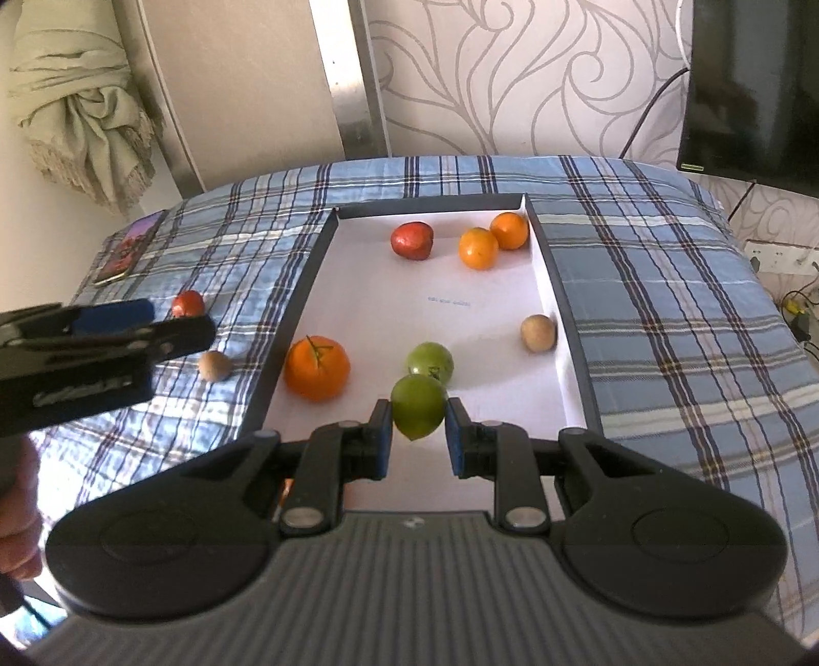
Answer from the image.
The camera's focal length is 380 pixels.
Input: Suppose a camera move to centre the brown fruit at column 538, row 331 is too large. Which side of centre will the brown fruit at column 538, row 331 end up on, left or right?
Output: left
Input: After turning this image a quarter turn clockwise, is the red fruit at column 410, row 241 above or below the brown fruit at column 538, row 331?
Output: above
